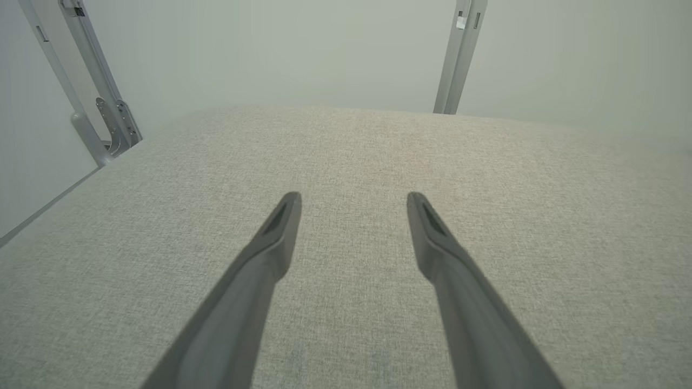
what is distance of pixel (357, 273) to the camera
19.4 centimetres
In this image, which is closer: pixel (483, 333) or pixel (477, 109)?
Pixel (483, 333)
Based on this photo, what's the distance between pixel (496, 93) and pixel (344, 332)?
77.9 centimetres
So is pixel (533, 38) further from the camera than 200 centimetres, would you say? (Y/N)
N
